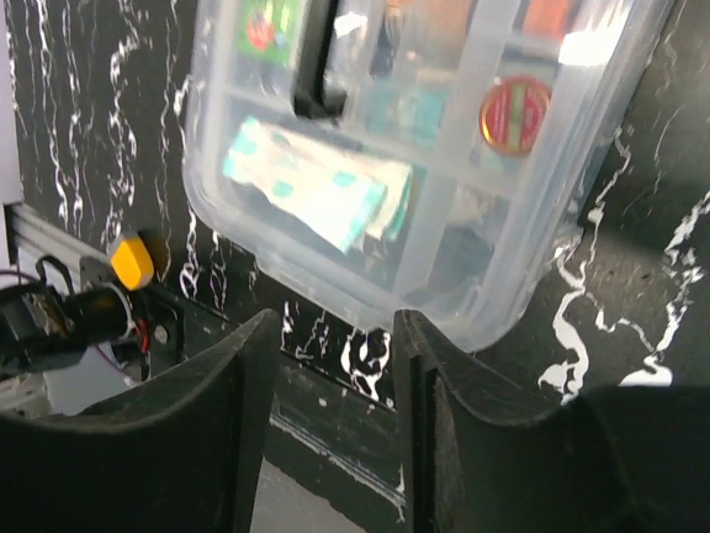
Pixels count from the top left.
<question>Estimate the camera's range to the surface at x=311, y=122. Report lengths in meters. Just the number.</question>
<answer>0.202</answer>
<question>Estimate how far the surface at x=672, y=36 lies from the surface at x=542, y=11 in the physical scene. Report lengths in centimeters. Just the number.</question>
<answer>12.1</answer>
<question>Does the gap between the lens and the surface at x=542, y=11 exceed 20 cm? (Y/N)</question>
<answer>N</answer>
